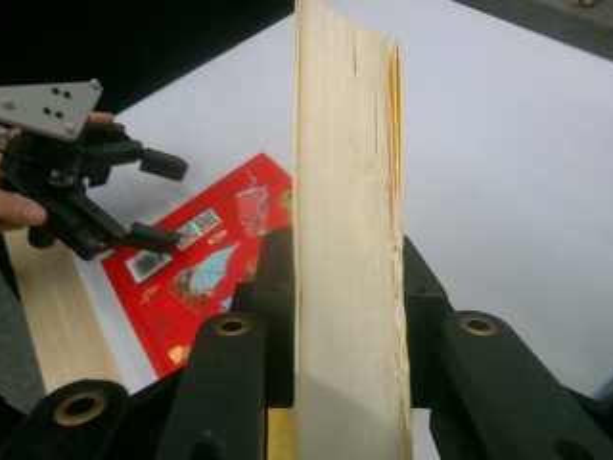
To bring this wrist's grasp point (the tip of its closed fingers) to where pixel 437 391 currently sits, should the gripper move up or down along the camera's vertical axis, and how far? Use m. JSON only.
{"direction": "down", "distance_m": 0.023}

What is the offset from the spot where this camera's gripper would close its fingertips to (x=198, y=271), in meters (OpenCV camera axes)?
(-0.092, 0.026, 0.216)

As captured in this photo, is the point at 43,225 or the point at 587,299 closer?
the point at 587,299

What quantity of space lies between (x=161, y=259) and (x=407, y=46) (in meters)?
0.340

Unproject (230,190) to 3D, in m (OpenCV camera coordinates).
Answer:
(-0.068, -0.035, 0.370)

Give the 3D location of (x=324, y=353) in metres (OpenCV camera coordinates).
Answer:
(0.003, 0.021, 0.071)

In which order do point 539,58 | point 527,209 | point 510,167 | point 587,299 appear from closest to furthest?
point 587,299, point 527,209, point 510,167, point 539,58

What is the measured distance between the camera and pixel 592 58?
0.395m

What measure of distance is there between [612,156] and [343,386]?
362 millimetres

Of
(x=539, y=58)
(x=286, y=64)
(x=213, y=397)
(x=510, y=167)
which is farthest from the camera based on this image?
(x=286, y=64)

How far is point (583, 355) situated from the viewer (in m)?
0.256

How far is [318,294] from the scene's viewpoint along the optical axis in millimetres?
74

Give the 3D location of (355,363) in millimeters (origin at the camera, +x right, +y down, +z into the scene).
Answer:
(8, 23, 71)

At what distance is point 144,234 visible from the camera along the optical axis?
0.313 m

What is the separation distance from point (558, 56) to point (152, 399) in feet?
1.555

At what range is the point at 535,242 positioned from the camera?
30.3cm

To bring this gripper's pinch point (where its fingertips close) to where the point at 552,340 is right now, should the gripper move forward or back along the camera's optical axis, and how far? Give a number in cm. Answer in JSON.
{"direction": "forward", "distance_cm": 15.1}

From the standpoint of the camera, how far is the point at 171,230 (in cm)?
32.5

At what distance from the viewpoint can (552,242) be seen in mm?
300

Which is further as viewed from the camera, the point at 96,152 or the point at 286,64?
the point at 286,64

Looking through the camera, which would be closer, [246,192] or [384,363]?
[384,363]

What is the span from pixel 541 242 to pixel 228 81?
14.35 inches

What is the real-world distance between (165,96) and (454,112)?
1.072 feet

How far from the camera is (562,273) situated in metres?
0.287

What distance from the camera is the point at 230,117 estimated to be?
0.447m

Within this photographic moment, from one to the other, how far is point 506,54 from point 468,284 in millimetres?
262

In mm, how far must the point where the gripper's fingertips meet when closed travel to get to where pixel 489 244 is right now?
234
